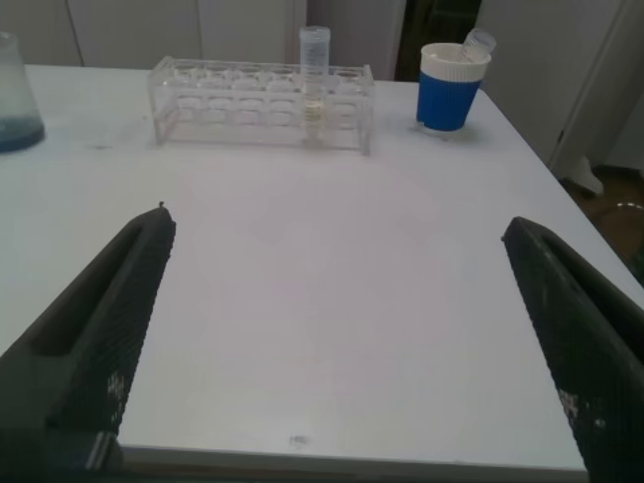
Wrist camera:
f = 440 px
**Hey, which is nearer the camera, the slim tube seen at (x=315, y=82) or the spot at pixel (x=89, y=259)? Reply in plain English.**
In the comparison between the slim tube seen at (x=315, y=82) and the spot at pixel (x=89, y=259), the closer to the camera is the spot at pixel (x=89, y=259).

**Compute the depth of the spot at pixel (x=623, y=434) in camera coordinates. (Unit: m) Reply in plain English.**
Seen from the camera, the spot at pixel (x=623, y=434) lies at a depth of 0.08 meters.

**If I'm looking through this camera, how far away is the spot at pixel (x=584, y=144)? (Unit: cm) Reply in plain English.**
Relative to the camera, the spot at pixel (x=584, y=144) sits at a depth of 167 centimeters.

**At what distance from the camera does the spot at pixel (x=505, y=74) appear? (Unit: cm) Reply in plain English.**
The depth of the spot at pixel (x=505, y=74) is 152 centimeters.

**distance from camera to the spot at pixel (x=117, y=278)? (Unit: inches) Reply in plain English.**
The distance between the lens and the spot at pixel (x=117, y=278) is 4 inches.

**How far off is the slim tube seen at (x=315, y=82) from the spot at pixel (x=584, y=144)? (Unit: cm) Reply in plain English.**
The distance from the spot at pixel (x=584, y=144) to the slim tube seen at (x=315, y=82) is 159 centimeters.

